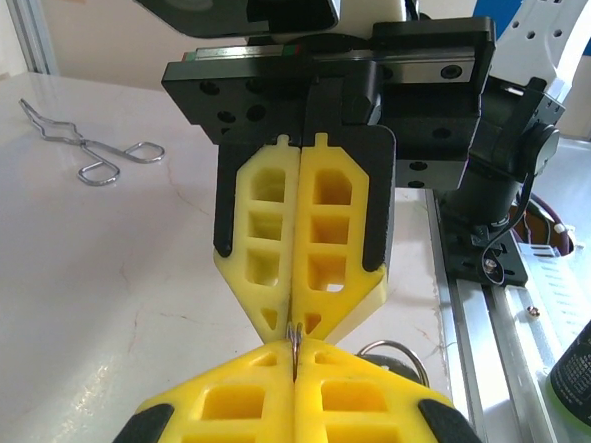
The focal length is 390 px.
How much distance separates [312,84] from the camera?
11.2cm

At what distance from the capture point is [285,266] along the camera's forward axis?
110 millimetres

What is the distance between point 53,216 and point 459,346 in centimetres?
37.9

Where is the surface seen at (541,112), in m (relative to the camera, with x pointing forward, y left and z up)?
(0.317, -0.199, 0.088)

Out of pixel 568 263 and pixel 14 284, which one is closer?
pixel 14 284

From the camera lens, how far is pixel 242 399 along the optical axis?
74mm

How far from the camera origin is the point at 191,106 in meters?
0.133

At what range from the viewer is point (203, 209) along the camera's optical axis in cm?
40.4

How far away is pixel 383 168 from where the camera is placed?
0.104 metres

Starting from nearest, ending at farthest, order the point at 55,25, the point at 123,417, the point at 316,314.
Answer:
the point at 316,314
the point at 123,417
the point at 55,25

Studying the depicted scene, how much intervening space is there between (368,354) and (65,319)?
0.723ft

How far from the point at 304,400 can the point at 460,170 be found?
0.109m

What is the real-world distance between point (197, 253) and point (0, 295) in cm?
15.1

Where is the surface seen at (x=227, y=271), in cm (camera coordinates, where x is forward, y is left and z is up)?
(11.4, 2.0, -1.4)

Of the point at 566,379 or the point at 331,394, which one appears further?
the point at 566,379

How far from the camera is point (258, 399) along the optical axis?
0.239 feet

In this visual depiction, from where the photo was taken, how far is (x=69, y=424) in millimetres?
226

